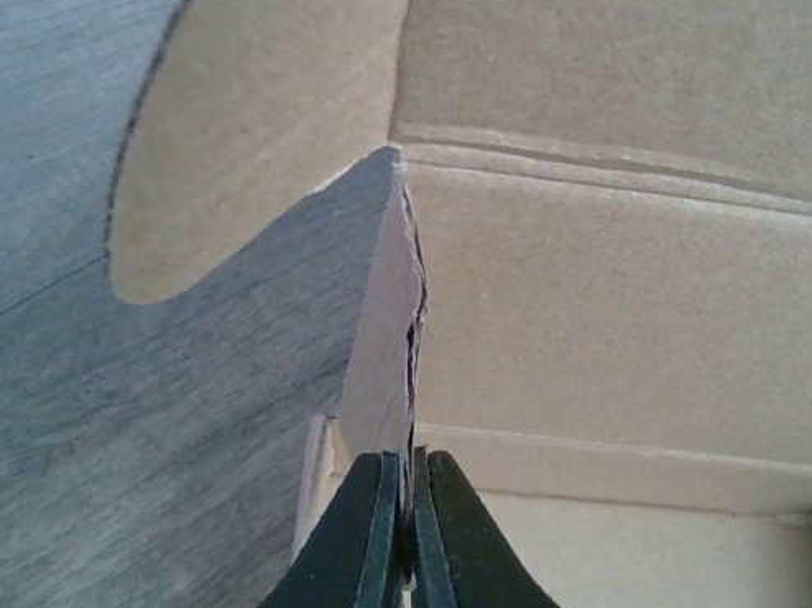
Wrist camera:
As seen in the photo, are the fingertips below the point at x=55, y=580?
no
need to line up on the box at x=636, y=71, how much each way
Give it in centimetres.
2.8 cm to the right, 5.9 cm up
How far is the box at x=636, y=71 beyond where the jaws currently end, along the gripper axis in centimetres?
roughly 0.7 cm
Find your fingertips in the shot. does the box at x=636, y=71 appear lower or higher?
higher
